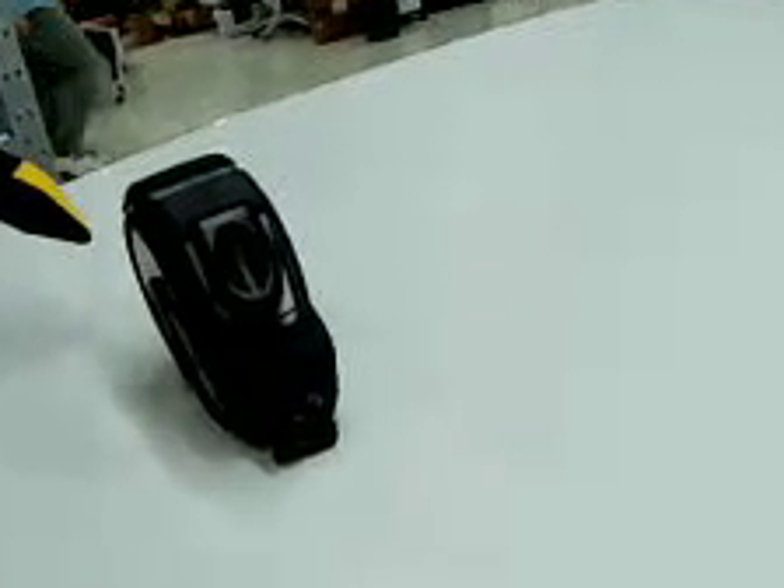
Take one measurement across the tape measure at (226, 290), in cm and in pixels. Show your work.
True span ≈ 10.8 cm
Edge pixels: (174, 164), (296, 458)
Apparent span = √((296 - 174)² + (458 - 164)²) = 318 px
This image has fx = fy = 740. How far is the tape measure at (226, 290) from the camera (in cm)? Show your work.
Distance = focal length · true span / apparent span = 740 · 10.8 / 318 = 25.1 cm
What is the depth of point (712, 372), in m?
0.226
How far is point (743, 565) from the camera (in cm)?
15.9
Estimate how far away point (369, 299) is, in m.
0.322
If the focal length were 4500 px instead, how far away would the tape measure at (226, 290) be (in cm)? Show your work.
Distance = focal length · true span / apparent span = 4500 · 10.8 / 318 = 152.8 cm
